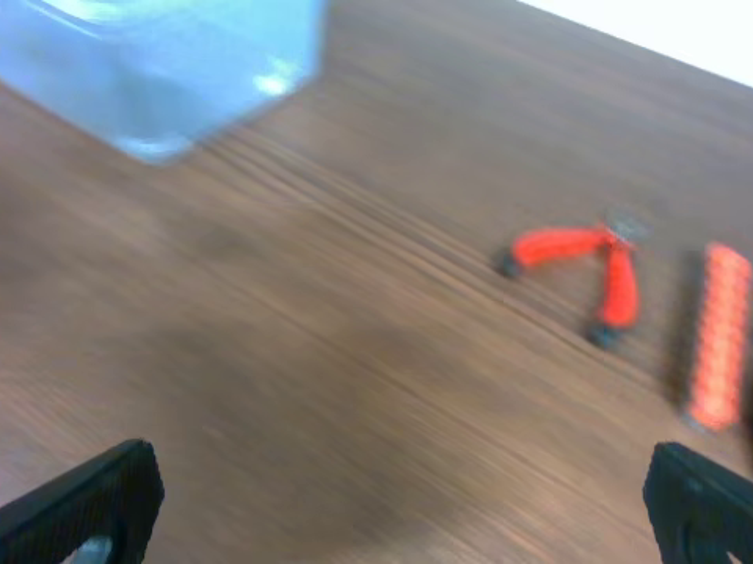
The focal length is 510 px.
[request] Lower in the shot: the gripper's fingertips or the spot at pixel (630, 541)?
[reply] The spot at pixel (630, 541)
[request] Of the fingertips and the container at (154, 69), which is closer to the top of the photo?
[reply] The container at (154, 69)
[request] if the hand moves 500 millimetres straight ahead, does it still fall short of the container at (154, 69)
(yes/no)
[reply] No
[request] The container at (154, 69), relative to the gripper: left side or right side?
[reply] Left
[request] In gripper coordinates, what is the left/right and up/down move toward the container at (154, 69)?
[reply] 132 millimetres to the left, then 62 millimetres up
